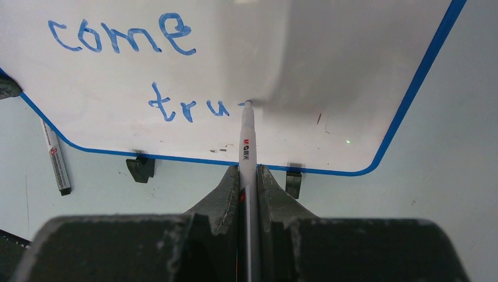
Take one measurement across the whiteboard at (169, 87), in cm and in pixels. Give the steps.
True size ≈ 29.0 cm
Endpoints: (23, 87), (418, 87)
Apparent size = 418 - 23 = 395 px
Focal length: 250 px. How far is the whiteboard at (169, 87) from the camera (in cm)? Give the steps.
Distance = focal length * true size / apparent size = 250 * 29.0 / 395 = 18.4 cm
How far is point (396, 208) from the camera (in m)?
0.233
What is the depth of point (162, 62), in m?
0.165
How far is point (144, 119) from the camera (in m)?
0.211
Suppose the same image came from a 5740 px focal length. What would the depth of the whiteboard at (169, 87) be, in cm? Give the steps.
Distance = focal length * true size / apparent size = 5740 * 29.0 / 395 = 421.4 cm
